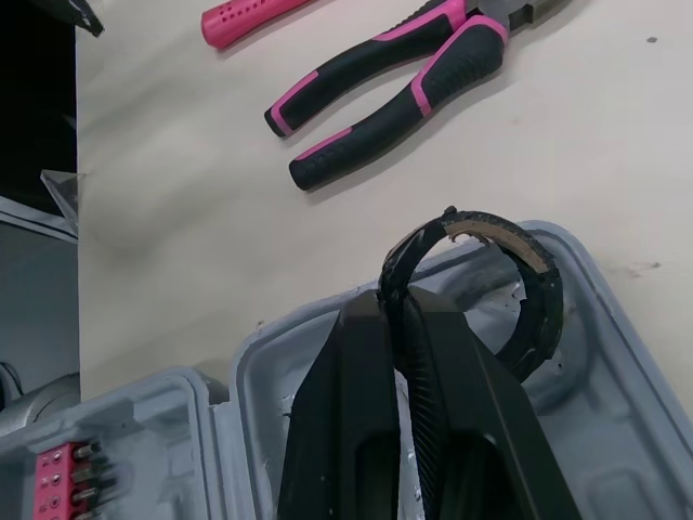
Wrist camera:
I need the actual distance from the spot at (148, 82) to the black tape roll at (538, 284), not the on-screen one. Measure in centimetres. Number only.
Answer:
27
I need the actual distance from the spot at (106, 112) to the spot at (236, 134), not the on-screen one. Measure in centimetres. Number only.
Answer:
12
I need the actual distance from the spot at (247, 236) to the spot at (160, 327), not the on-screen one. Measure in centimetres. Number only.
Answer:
6
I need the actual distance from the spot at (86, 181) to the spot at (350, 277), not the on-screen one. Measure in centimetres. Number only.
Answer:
19
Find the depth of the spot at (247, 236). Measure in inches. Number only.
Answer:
8
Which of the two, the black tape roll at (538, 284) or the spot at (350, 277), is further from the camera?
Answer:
spot at (350, 277)
